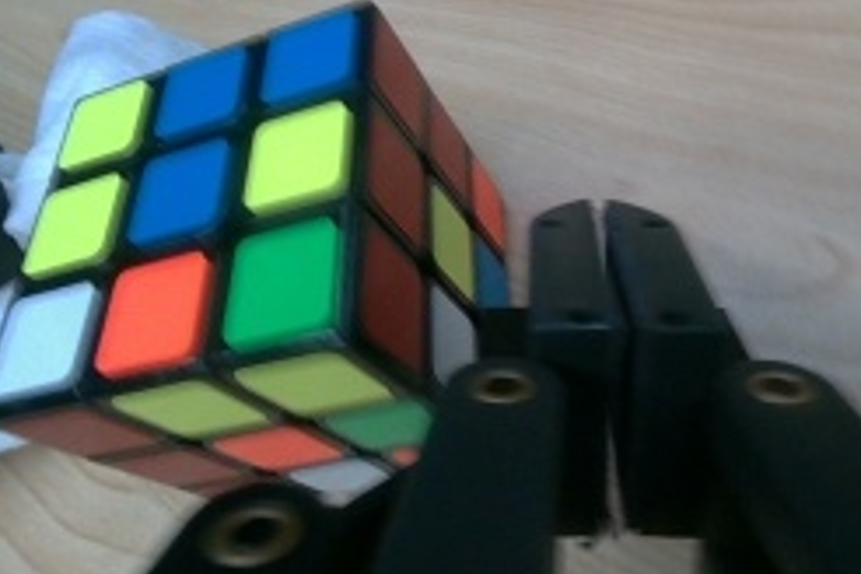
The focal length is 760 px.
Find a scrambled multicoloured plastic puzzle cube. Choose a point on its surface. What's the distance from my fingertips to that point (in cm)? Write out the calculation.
Where the fingertips would meet: pixel (580, 278), depth ≈ 11.2 cm
Scrambled multicoloured plastic puzzle cube: pixel (267, 260), depth ≈ 7.7 cm
Forward = object depth − fingertip depth = 7.7 − 11.2 = -3.5 cm
Right of the fingertips ≈ -3.4 cm
Down from the fingertips ≈ -0.4 cm
Straight-line distance = √(forward² + right² + down²) = √((-3.5)² + (-3.4)² + (-0.4)²) = 4.9 cm
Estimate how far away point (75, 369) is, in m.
0.078
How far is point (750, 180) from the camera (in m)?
0.140
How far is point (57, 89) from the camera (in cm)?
16.9
